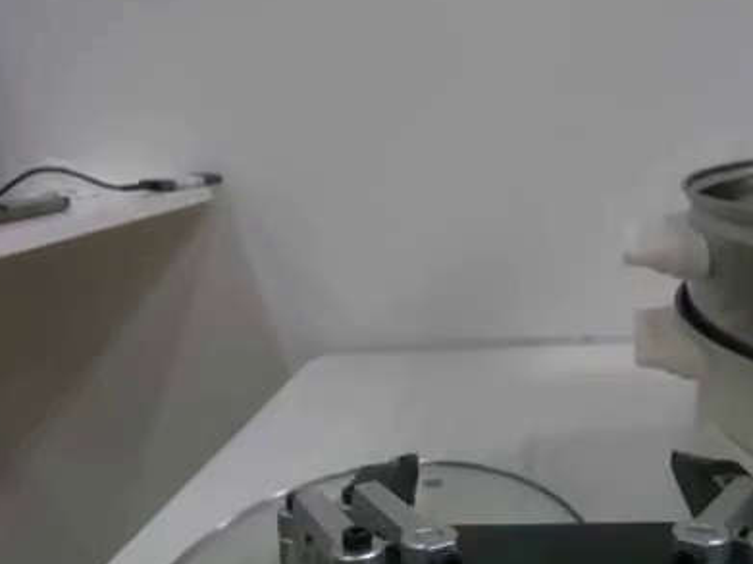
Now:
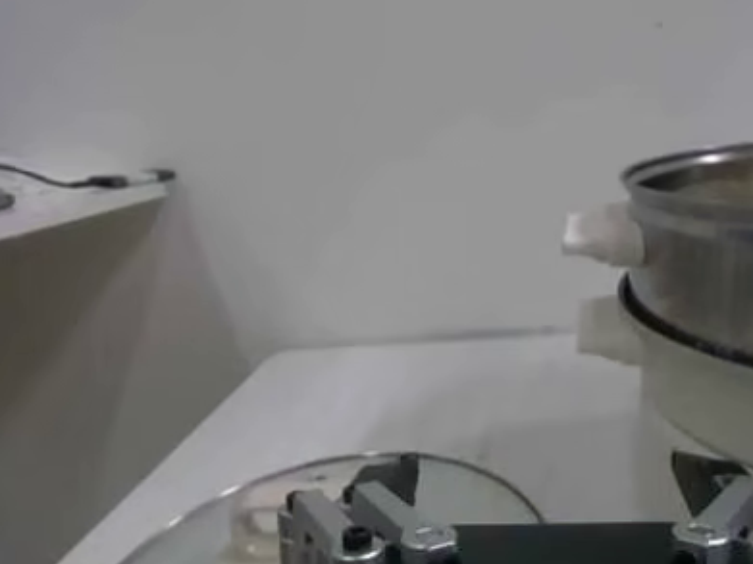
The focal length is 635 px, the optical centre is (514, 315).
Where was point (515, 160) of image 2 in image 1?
[559, 168]
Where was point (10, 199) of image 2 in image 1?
[66, 202]
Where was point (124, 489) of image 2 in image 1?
[162, 489]
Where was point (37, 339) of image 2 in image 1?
[83, 339]
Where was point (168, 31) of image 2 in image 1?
[219, 37]
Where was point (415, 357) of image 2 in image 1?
[454, 364]
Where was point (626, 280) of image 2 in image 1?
[684, 291]
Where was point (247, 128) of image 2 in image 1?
[293, 133]
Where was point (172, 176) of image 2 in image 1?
[218, 179]
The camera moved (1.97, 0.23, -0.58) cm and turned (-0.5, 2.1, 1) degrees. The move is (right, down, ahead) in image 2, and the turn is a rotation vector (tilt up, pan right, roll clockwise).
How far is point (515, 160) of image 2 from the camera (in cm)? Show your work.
In image 1: (559, 168)
Lens distortion: small
Without the rotation = (559, 168) rotated by (0.5, -2.1, -1) degrees = (533, 162)
Disparity in x = 533 - 515 = 18 px
Pixels from centre = 533 - 514 = 19 px
Depth = (focal length * move right - pixels from centre * move ahead) / disparity = (635 * 1.97 - 19 * (-0.58)) / 18 = (1250.95 - (-11.02)) / 18 = 1261.97 / 18 = 70.1 cm
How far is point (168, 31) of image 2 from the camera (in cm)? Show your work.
In image 1: (219, 37)
Lens distortion: small
Without the rotation = (219, 37) rotated by (0.5, -2.1, -1) degrees = (184, 31)
Disparity in x = 184 - 168 = 16 px
Pixels from centre = 184 - 514 = -330 px
Depth = (focal length * move right - pixels from centre * move ahead) / disparity = (635 * 1.97 - (-330) * (-0.58)) / 16 = (1250.95 - 191.4) / 16 = 1059.55 / 16 = 66.2 cm
